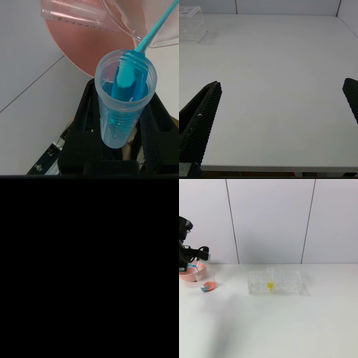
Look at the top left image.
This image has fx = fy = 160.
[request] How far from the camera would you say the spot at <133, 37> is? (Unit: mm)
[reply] 119
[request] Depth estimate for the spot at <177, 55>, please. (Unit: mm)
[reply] 230
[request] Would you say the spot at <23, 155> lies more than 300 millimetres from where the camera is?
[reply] Yes
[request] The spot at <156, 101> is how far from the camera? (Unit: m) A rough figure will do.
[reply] 0.09
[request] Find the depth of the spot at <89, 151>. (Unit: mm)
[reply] 70
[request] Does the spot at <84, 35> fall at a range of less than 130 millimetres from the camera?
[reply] No
